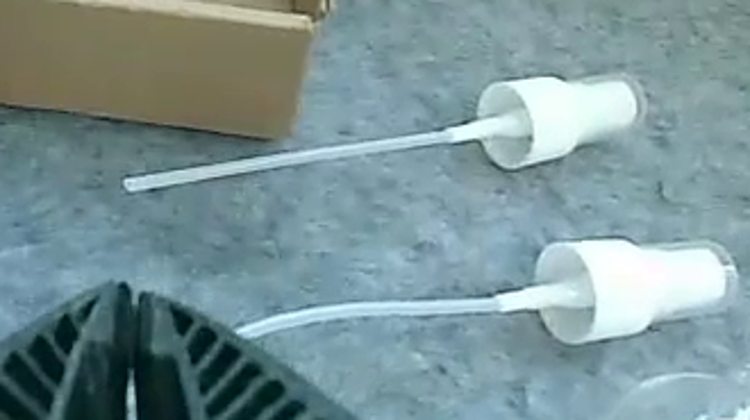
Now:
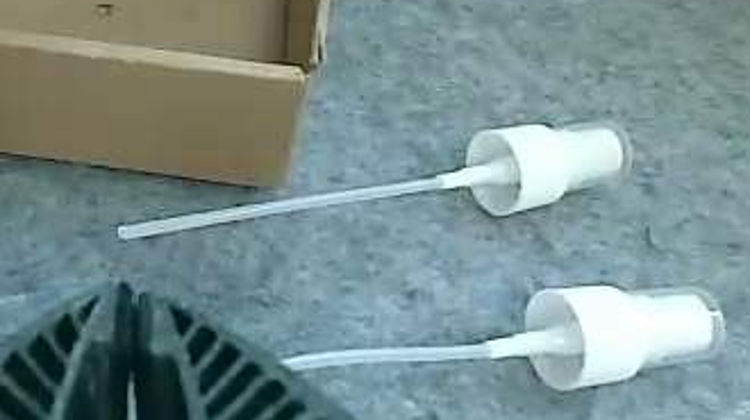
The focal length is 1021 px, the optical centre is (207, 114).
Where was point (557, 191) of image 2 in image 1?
[569, 145]
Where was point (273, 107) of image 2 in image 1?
[280, 57]
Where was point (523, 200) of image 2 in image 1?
[535, 154]
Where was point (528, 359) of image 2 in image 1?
[538, 313]
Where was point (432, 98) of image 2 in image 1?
[442, 49]
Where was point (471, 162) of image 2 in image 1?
[482, 114]
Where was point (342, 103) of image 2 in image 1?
[349, 53]
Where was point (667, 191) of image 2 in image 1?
[680, 144]
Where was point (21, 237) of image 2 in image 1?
[26, 189]
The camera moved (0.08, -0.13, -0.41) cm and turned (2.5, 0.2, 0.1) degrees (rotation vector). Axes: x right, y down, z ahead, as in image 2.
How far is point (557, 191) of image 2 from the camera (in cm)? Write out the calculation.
Match in image 1: (569, 145)
Lens distortion: small
Corrected for the turn = (569, 145) rotated by (-2.5, -0.2, -0.1) degrees = (566, 189)
Shift in x = 566 - 557 = 9 px, too small to triangulate
Estimated depth ≈ 26.9 cm
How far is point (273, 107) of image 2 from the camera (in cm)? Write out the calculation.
Match in image 1: (280, 57)
Lens distortion: small
Corrected for the turn = (280, 57) rotated by (-2.5, -0.2, -0.1) degrees = (276, 101)
Shift in y = 101 - 107 = -6 px, too small to triangulate
Estimated depth ≈ 24.8 cm
